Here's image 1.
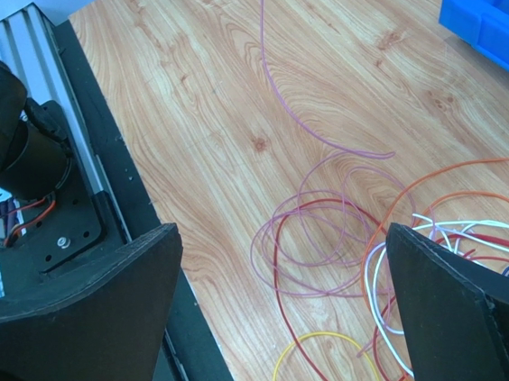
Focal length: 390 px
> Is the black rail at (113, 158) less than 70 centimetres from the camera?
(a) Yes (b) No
a
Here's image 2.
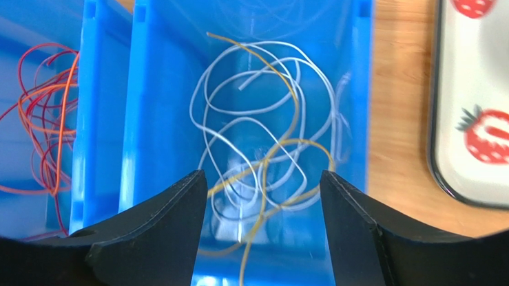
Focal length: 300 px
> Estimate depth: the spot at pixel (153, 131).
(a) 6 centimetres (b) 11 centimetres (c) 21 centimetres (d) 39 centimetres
c
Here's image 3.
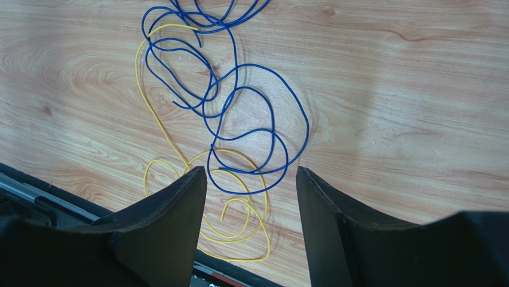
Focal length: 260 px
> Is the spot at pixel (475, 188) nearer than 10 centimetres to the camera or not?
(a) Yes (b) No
b
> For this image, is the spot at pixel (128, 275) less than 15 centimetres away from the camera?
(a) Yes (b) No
a
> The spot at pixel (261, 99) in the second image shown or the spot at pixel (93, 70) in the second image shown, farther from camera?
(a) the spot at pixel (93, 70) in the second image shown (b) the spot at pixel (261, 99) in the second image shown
b
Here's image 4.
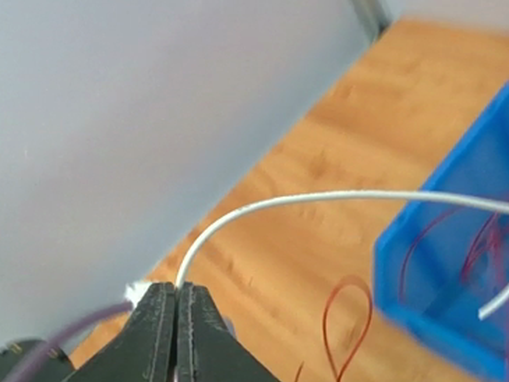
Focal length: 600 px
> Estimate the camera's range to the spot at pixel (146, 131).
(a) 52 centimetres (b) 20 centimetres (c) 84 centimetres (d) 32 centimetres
c
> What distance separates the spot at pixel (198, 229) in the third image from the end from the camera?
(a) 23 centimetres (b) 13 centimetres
b
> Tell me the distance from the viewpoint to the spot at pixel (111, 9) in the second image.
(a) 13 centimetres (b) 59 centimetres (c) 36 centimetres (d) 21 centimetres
d
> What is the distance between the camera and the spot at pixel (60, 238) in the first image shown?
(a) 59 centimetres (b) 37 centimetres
b
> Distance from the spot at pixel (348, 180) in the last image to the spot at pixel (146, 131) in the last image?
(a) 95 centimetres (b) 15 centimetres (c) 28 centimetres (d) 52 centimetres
c
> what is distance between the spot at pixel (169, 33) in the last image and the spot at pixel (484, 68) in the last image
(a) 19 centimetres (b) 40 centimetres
b
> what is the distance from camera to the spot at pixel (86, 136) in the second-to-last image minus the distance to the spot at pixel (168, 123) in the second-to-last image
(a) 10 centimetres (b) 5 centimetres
b
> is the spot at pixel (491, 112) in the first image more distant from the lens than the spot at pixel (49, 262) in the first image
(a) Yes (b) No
b
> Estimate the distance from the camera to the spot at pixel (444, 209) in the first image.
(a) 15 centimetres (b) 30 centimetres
b
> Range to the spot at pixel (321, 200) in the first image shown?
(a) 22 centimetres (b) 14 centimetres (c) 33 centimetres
c
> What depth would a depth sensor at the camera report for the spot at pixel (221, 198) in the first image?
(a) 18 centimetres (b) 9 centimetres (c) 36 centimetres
c
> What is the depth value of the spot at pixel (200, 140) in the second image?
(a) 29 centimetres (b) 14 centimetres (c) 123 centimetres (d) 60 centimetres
a
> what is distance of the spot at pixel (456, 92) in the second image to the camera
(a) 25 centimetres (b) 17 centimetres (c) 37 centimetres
a
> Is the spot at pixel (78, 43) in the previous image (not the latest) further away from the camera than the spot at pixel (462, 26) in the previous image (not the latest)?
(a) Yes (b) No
a
